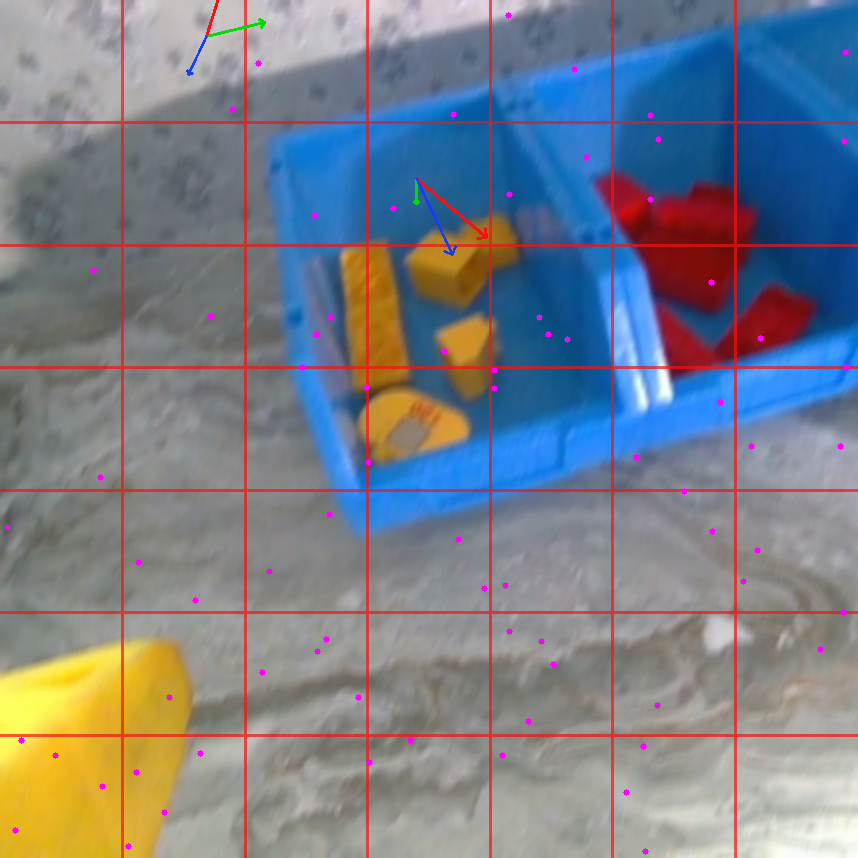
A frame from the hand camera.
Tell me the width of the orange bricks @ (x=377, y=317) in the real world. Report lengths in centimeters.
Approx. 3.4 cm

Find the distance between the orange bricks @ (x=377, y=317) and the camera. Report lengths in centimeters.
Approx. 47.3 cm

